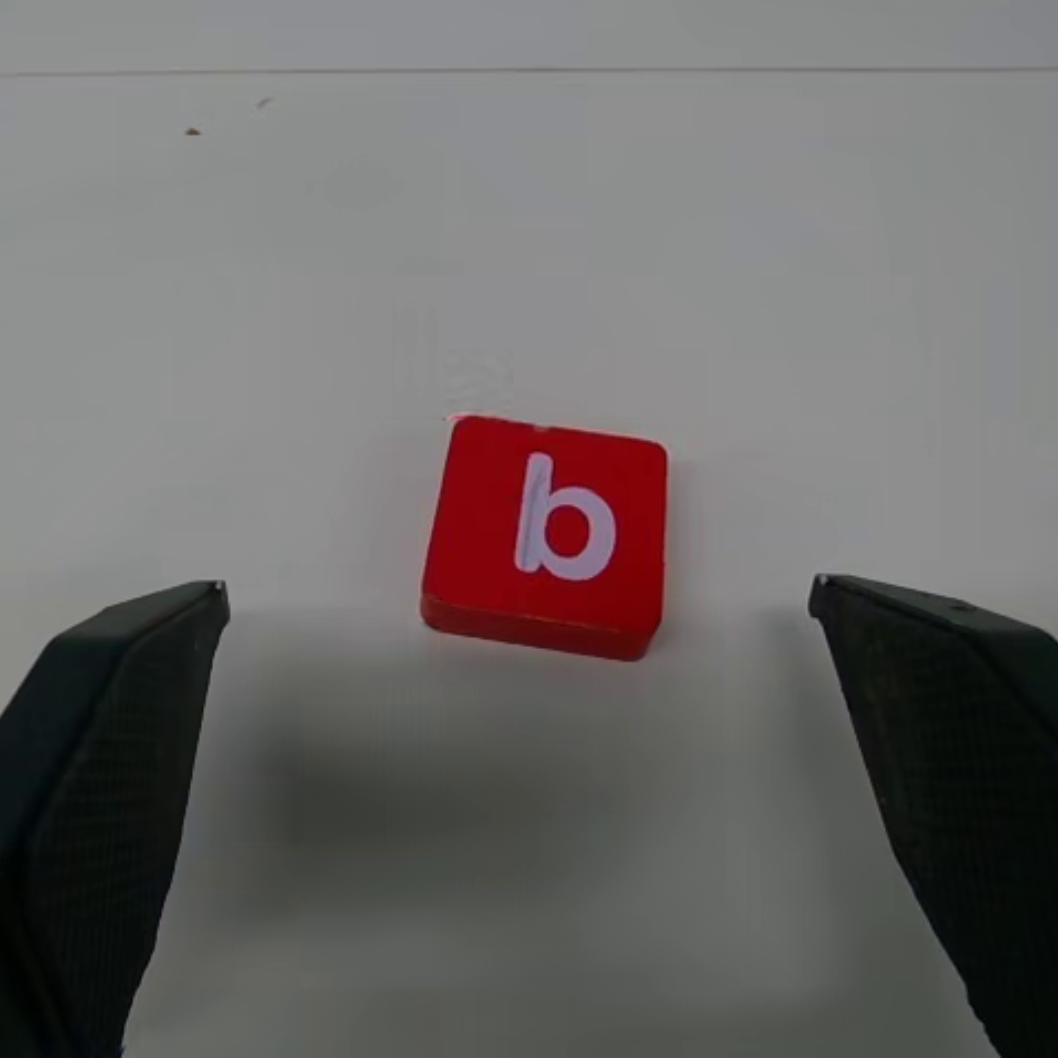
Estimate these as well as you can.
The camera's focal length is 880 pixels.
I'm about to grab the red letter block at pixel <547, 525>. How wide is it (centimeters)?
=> 3.1 centimeters wide.
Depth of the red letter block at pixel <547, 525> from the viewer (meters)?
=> Somewhere near 0.120 meters.
